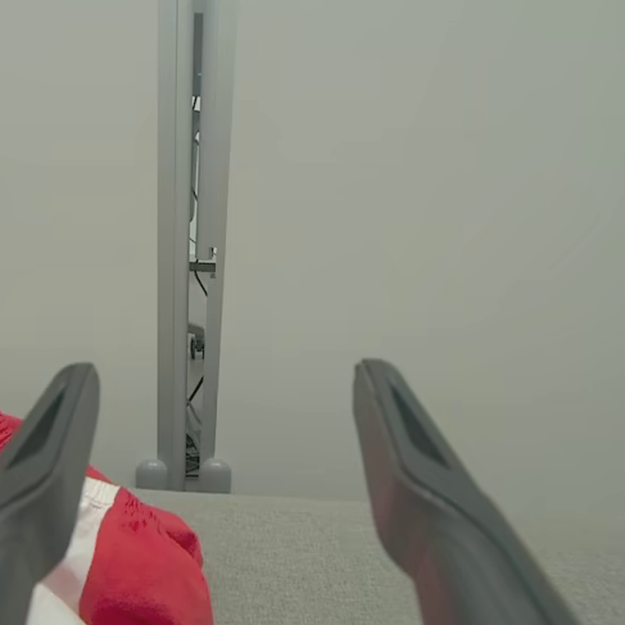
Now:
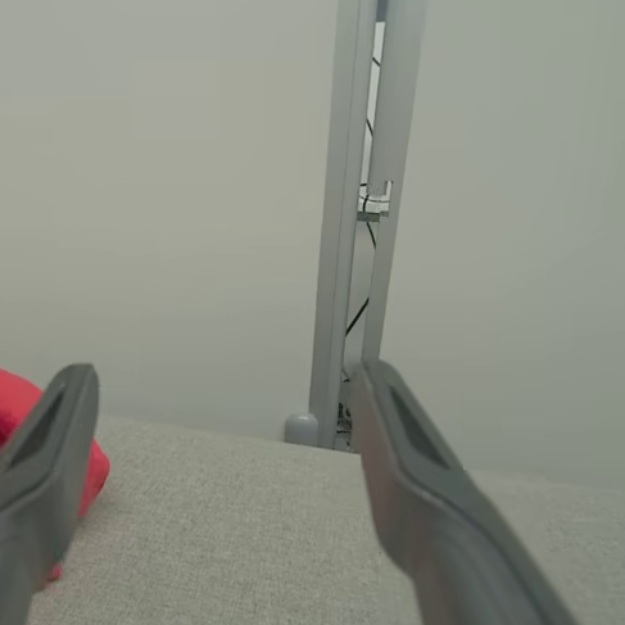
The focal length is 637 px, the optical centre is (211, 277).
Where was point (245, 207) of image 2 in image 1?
[88, 268]
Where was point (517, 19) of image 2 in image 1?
[311, 104]
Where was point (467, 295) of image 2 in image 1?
[289, 339]
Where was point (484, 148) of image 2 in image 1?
[293, 211]
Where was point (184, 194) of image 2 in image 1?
[29, 257]
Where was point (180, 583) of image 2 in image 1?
hidden
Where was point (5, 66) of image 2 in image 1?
out of view
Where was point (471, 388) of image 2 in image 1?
[299, 422]
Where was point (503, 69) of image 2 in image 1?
[303, 146]
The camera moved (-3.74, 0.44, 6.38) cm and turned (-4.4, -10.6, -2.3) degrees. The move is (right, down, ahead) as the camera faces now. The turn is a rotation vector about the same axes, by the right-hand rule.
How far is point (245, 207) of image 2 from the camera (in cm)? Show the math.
Same point in image 1: (88, 268)
Lens distortion: small
Without the rotation = (88, 268) rotated by (4.4, 10.6, 2.3) degrees = (209, 217)
Disparity in x = 209 - 245 = -36 px
Pixels from centre = 209 - 211 = -2 px
Depth = (focal length * move right - pixels from centre * move ahead) / disparity = (637 * (-3.74) - (-2) * 6.38) / (-36) = (-2382.38 - (-12.76)) / (-36) = -2369.62 / (-36) = 65.8 cm
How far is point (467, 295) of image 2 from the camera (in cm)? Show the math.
Same point in image 1: (289, 339)
Lens distortion: small
Without the rotation = (289, 339) rotated by (4.4, 10.6, 2.3) degrees = (410, 297)
Disparity in x = 410 - 467 = -57 px
Pixels from centre = 410 - 211 = 199 px
Depth = (focal length * move right - pixels from centre * move ahead) / disparity = (637 * (-3.74) - 199 * 6.38) / (-57) = (-2382.38 - 1269.62) / (-57) = -3652 / (-57) = 64.1 cm
